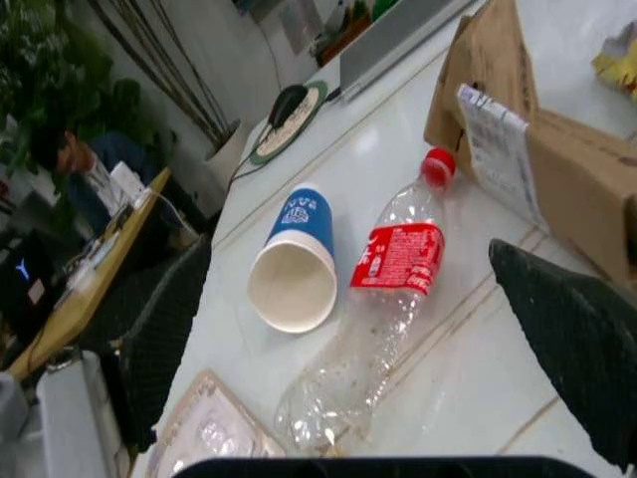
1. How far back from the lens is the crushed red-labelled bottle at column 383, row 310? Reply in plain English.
Close to 24.8 centimetres.
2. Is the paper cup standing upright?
No, it's on its side.
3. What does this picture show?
A tilted view of a white table with an empty plastic bottle, a paper cup lying on its side and an opened cardboard box, with a person sitting at a desk in the background.
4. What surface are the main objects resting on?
A white tabletop.
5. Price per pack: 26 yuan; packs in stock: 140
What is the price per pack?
The price per pack is 26 yuan.
